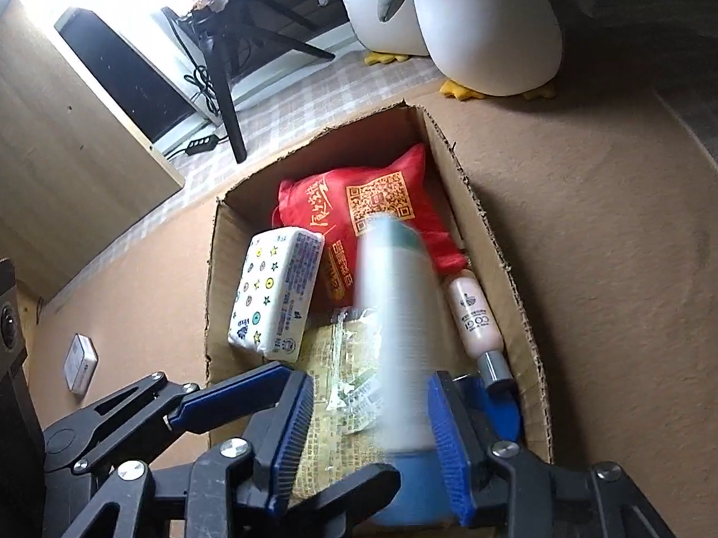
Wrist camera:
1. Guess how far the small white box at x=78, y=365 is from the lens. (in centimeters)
36.1
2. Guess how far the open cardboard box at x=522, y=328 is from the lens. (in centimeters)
14.0
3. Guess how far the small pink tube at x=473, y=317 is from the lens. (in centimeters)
17.3
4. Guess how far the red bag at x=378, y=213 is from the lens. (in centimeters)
20.5
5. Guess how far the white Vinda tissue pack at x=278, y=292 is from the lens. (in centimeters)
19.4
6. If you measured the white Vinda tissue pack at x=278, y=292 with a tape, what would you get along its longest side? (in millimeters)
76
